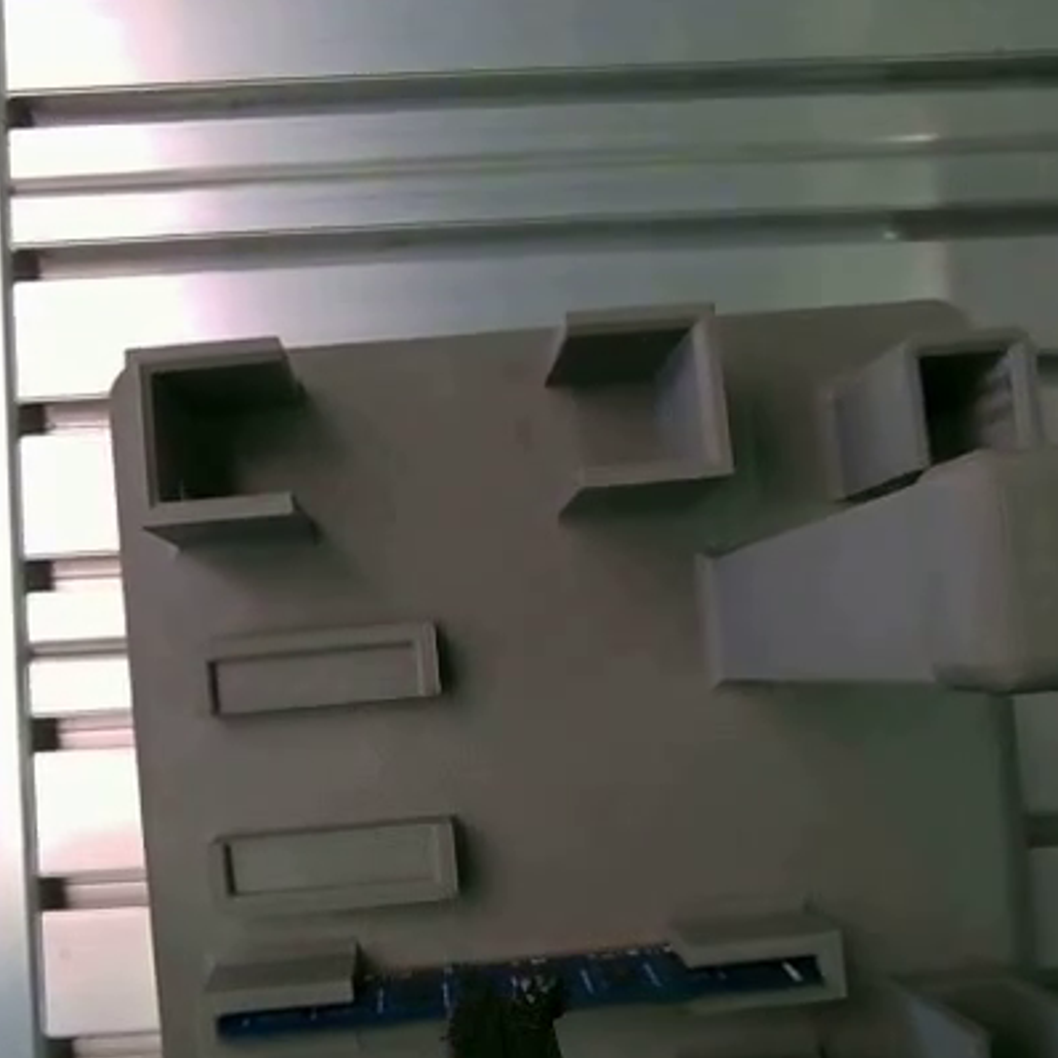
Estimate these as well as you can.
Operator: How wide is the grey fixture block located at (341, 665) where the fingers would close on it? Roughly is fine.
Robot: 2 cm
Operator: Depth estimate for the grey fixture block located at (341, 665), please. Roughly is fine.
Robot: 25 cm
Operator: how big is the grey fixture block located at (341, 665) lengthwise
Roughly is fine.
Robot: 5 cm
